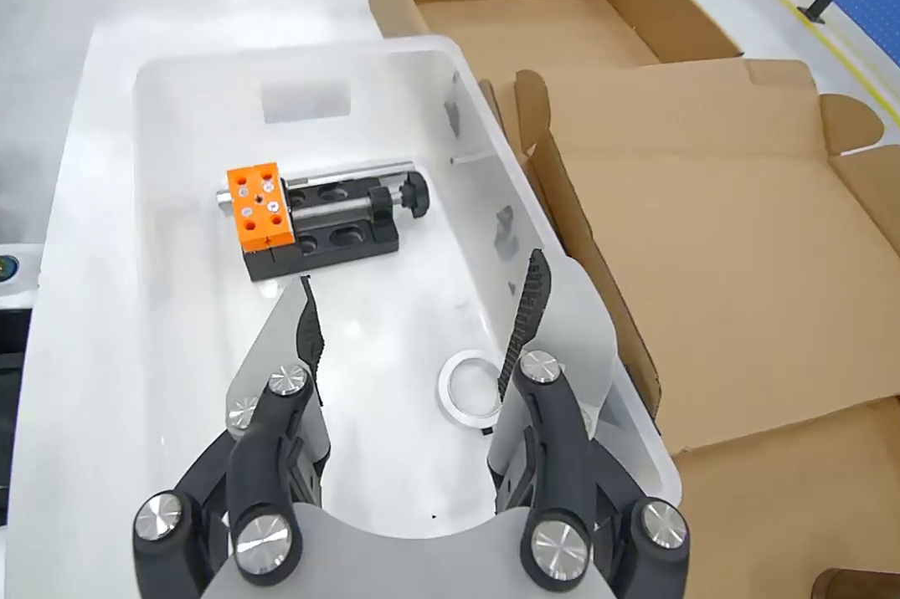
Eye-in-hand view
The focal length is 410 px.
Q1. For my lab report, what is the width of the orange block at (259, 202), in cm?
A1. 3.1

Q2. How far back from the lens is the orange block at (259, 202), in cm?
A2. 25.1

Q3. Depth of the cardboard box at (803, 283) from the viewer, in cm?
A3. 26.9

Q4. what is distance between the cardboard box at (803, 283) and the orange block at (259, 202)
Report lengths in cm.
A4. 37.3

